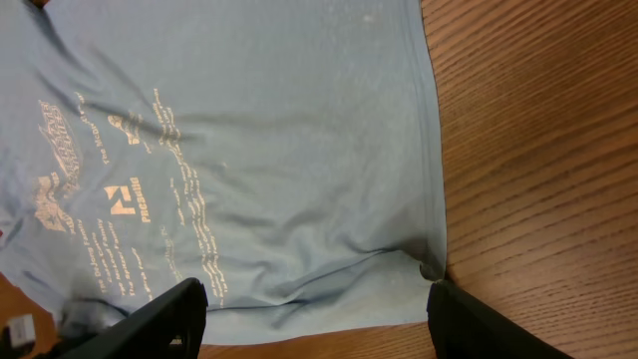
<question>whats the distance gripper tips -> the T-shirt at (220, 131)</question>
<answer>25.0 centimeters from the fingertips.</answer>
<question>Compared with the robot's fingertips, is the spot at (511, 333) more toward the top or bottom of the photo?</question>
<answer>The spot at (511, 333) is nearer the bottom of the photo than the robot's fingertips.</answer>
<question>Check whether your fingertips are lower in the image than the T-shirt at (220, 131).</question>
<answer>Yes.</answer>
